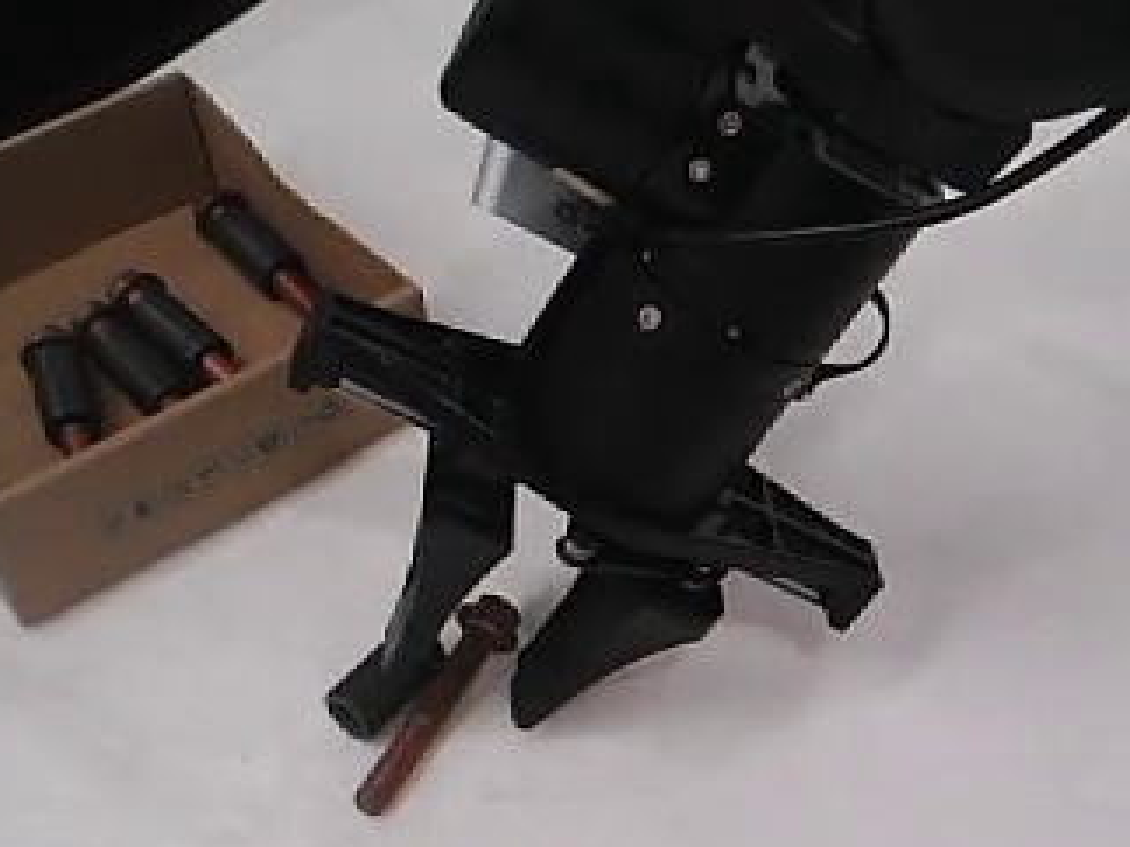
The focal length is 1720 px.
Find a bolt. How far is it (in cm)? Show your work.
Location: (488, 624)
Endpoints: (358, 799), (509, 602)
Apparent span = sqrt((509 - 358)^2 + (799 - 602)^2) = 248 px
Actual span: about 7.0 cm
Distance = focal length * actual span / apparent span = 1720 * 7.0 / 248 = 48.5 cm
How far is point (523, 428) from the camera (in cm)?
39.5
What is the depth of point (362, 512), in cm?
52.6
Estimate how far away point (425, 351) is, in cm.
39.8
